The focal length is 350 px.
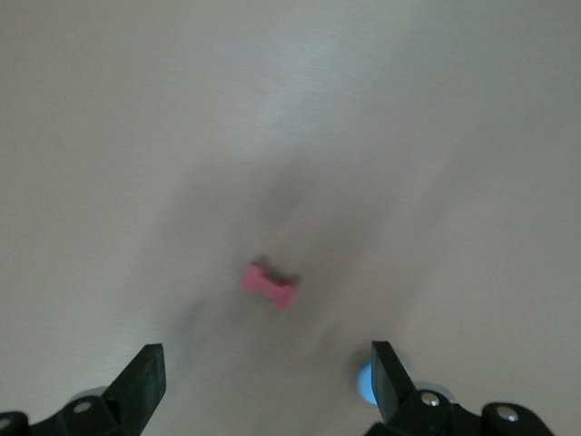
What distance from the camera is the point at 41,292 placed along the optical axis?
0.729 ft

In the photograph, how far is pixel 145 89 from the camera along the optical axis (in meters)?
0.205

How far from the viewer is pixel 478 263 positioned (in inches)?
8.80

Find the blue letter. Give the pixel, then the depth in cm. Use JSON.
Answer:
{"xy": [363, 384], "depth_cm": 22.7}

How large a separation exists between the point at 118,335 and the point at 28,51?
179 mm

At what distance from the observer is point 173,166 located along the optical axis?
0.212 m

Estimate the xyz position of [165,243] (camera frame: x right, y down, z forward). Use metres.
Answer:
(-0.079, 0.015, 0.219)

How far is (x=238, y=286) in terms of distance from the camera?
8.79 inches

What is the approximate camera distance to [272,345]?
229 millimetres

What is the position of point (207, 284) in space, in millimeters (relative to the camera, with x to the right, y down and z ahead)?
(-54, 41, 223)

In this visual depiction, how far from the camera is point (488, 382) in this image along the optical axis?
0.774ft

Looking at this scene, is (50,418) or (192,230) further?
(192,230)

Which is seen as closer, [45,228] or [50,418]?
[50,418]

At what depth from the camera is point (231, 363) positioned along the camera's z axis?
0.758 ft

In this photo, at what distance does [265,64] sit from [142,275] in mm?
150

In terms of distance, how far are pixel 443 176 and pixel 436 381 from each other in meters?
0.138

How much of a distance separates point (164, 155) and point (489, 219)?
204mm

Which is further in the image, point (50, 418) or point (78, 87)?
point (78, 87)

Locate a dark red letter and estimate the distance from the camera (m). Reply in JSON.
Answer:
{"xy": [269, 286], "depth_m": 0.217}
